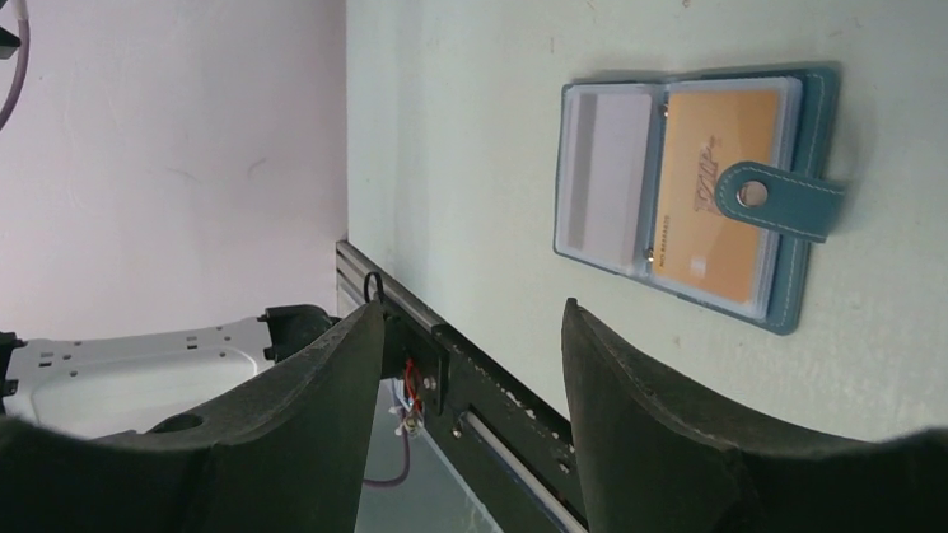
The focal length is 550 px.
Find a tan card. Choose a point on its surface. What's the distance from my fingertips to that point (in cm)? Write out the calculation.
Where the fingertips would meet: pixel (470, 313), depth ~ 14.9 cm
Tan card: pixel (720, 122), depth ~ 22.7 cm
Ahead = object depth - fingertip depth = 22.7 - 14.9 = 7.8 cm
Right of the fingertips ~ 10.3 cm
Down from the fingertips ~ -7.0 cm
Distance = sqrt(ahead**2 + right**2 + down**2) = sqrt(7.8**2 + 10.3**2 + (-7.0)**2) = 14.7 cm
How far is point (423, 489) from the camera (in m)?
0.589
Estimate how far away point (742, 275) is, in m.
0.225
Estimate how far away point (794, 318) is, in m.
0.215
